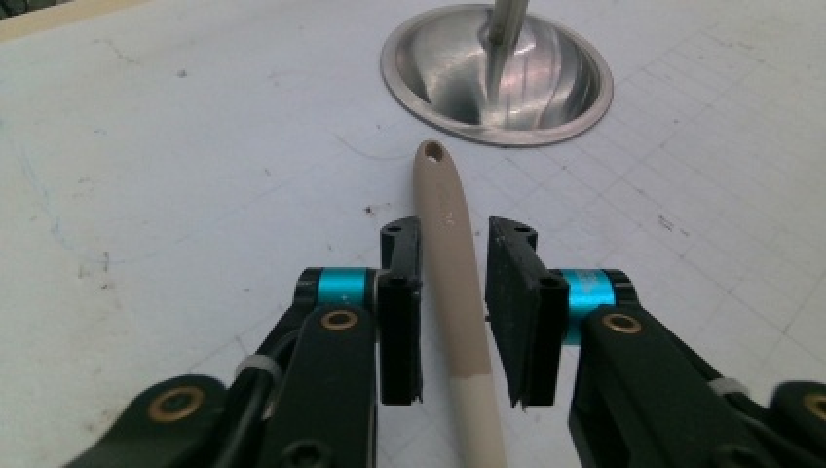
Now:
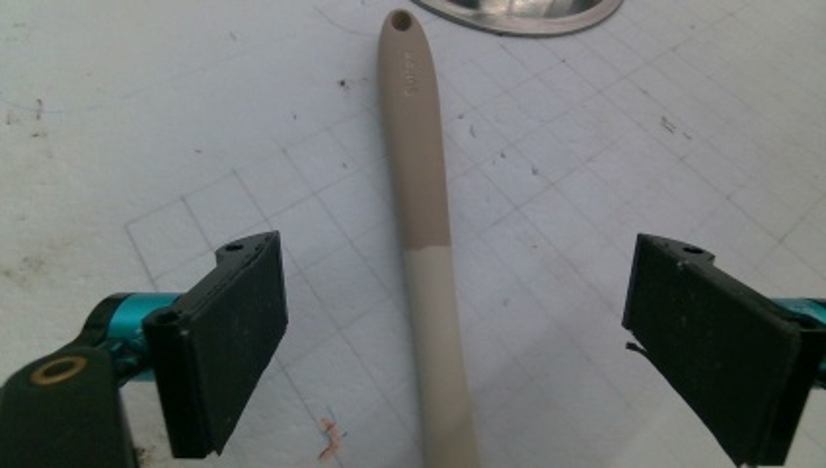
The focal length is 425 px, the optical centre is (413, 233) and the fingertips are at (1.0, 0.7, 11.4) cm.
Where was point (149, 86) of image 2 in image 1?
[198, 229]
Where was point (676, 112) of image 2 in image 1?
[672, 208]
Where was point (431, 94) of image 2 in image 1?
[465, 221]
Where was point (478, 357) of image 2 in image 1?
out of view
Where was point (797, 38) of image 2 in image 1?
[771, 123]
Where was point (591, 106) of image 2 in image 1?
[594, 211]
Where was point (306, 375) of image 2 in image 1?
out of view
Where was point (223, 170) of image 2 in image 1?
[270, 307]
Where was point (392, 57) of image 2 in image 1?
[428, 187]
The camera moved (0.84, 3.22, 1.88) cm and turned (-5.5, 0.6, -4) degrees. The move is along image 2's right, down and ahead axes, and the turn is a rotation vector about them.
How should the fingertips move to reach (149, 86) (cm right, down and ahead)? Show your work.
Match in image 1: (198, 229)
Lens distortion: small
Without the rotation = (198, 229) rotated by (5.5, -0.6, 4) degrees = (193, 173)
Shift in y = 173 − 86 = 87 px
Pixels from centre = 173 − 233 = -60 px
Depth = (focal length × move down − pixels from centre × move ahead) / shift = (425 × 3.22 − (-60) × 1.88) / 87 = (1368.5 − (-112.8)) / 87 = 1481.3 / 87 = 17.0 cm
Right of the camera ≈ -10.7 cm
Down from the camera ≈ -6.0 cm
From the fingertips = (right, down, depth) − fingertips = (-10.7, -6.0, 17.0) − (1.0, 0.7, 11.4) = (-11.7, -6.7, 5.6) cm
Between the fingers? no
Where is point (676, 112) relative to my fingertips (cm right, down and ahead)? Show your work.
Match in image 1: (672, 208)
Lens distortion: small
Without the rotation = (672, 208) rotated by (5.5, -0.6, 4) degrees = (671, 185)
Shift in y = 185 − 112 = 73 px
Pixels from centre = 185 − 233 = -48 px
Depth = (focal length × move down − pixels from centre × move ahead) / shift = (425 × 3.22 − (-48) × 1.88) / 73 = (1368.5 − (-90.24)) / 73 = 1458.74 / 73 = 20.0 cm
Right of the camera ≈ 12.6 cm
Down from the camera ≈ -5.8 cm
From the fingertips = (right, down, depth) − fingertips = (12.6, -5.8, 20.0) − (1.0, 0.7, 11.4) = (11.6, -6.5, 8.6) cm
Between the fingers? no
